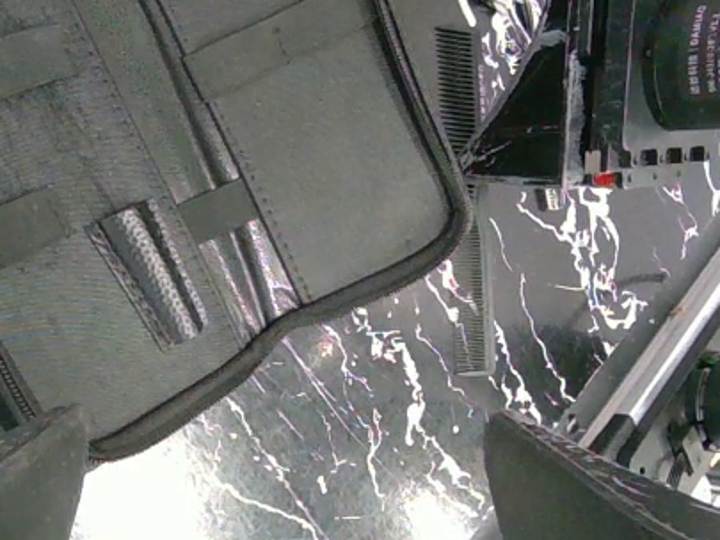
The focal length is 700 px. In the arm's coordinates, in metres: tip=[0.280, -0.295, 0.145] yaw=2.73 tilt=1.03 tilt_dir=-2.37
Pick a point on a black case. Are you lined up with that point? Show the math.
Black case: at (141, 132)
Where the gripper would land if lowered vertically: (110, 404)
Gap right in the picture ≈ 0.010 m
Gap up in the picture ≈ 0.102 m
Picture right, in the arm's axes = (cos(yaw), sin(yaw)) = (cos(2.73), sin(2.73)) = (-0.916, 0.400)
Picture up, in the arm's axes = (-sin(yaw), cos(yaw)) = (-0.400, -0.916)
Move = gap right * picture right + gap up * picture up = 0.010 * (-0.916, 0.400) + 0.102 * (-0.400, -0.916) = (-0.050, -0.089) m
Goal = tip + move = (0.280, -0.295) + (-0.050, -0.089) = (0.230, -0.384) m
Length of the move = sqrt((-0.050)^2 + (-0.089)^2) = 0.102 m
Lined up (within 0.02 m)? 0.102 >= 0.02, so no
